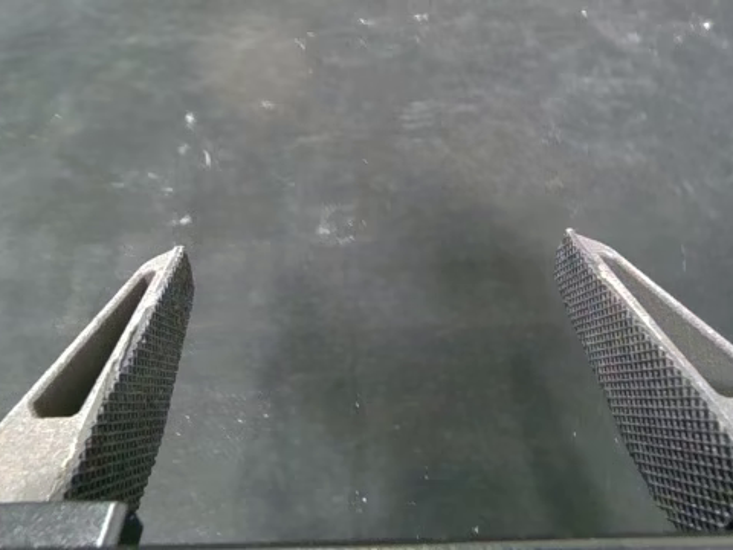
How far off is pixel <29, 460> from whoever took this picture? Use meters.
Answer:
0.065
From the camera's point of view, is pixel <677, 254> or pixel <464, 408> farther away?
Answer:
pixel <677, 254>
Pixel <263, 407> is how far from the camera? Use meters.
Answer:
0.188
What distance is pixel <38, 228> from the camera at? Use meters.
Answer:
0.222
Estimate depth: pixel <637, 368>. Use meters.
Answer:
0.095
